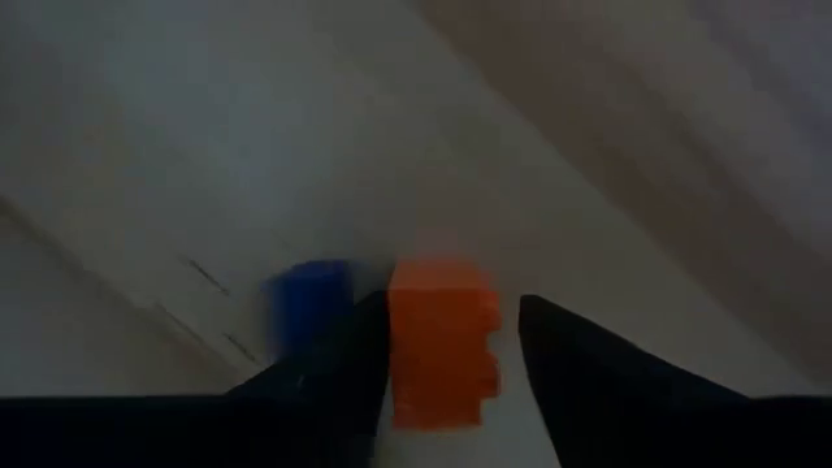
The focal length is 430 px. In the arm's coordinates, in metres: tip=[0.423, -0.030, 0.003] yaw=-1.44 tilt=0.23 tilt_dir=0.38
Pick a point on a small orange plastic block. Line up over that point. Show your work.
Small orange plastic block: pixel (443, 341)
Where the gripper would land: (460, 308)
Gap right in the image ≈ -0.005 m
Gap up in the image ≈ 0.001 m
Image right, in the arm's axes = (cos(yaw), sin(yaw)) = (cos(-1.44), sin(-1.44)) = (0.130, -0.991)
Image up, in the arm's axes = (-sin(yaw), cos(yaw)) = (0.991, 0.130)
Move = gap right · image right + gap up · image up = -0.005 · (0.130, -0.991) + 0.001 · (0.991, 0.130) = (0.000, 0.005) m
Target = tip + move = (0.423, -0.030) + (0.000, 0.005) = (0.423, -0.025) m
Length of the move = √(0.000² + 0.005²) = 0.005 m
Already lined up (within 0.02 m)? 0.005 < 0.02, so yes
